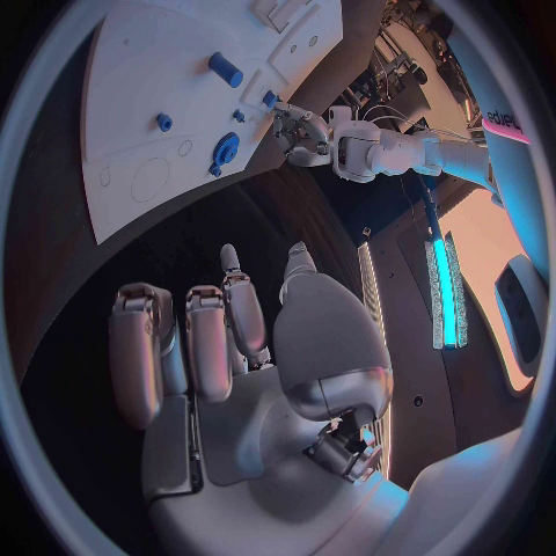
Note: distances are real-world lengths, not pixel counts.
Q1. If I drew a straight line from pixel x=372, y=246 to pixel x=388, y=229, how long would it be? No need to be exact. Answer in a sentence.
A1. A straight line from pixel x=372, y=246 to pixel x=388, y=229 would be 0.4 metres long.

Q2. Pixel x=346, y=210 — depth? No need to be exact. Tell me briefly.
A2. The picture puts pixel x=346, y=210 at a depth of 2.6 metres.

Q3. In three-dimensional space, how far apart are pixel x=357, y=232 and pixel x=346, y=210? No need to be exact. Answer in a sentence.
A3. Measured in 3D, the distance from pixel x=357, y=232 to pixel x=346, y=210 is 0.4 metres.

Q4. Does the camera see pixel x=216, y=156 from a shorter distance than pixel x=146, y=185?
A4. no

